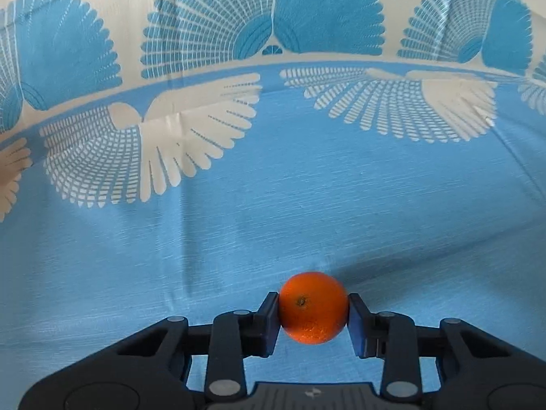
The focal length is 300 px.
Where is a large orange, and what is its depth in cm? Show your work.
Location: (314, 304)
Edges: (313, 271), (313, 344)
Size in the image = 344 - 271 = 73 px
Real size ≈ 3.6 cm
Depth = focal length * real size / size in the image = 300 * 3.6 / 73 = 14.8 cm
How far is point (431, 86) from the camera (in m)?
0.312
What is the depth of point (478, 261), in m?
0.196
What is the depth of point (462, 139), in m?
0.267
